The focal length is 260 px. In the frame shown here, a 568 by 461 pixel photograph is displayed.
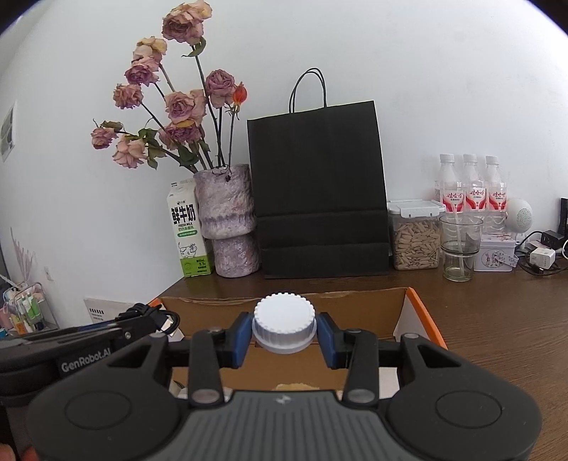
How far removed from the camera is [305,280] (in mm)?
523

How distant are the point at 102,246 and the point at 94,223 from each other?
0.095m

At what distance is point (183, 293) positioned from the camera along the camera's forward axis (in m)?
0.533

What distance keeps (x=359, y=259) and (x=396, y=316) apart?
0.214 m

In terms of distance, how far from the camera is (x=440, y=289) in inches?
15.45

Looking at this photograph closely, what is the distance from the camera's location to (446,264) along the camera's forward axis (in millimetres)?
423

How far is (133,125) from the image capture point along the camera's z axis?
2.080ft

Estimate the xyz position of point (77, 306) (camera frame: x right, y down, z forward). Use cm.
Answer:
(-107.2, 26.2, 103.5)

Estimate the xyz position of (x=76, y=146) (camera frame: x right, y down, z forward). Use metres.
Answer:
(-0.805, -0.423, 0.717)

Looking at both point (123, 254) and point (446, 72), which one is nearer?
point (446, 72)

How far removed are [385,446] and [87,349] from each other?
13.1cm

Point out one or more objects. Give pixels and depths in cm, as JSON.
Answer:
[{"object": "black paper shopping bag", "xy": [319, 191], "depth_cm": 47.6}, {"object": "brown wooden table", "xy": [497, 318], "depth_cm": 27.5}]

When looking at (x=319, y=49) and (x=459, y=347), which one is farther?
(x=319, y=49)

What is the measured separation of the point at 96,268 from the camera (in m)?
0.880

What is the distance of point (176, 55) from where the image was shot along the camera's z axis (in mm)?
532

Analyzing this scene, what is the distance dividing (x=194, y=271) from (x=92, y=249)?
0.595 metres

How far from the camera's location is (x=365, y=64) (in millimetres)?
452

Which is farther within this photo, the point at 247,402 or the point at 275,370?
the point at 275,370
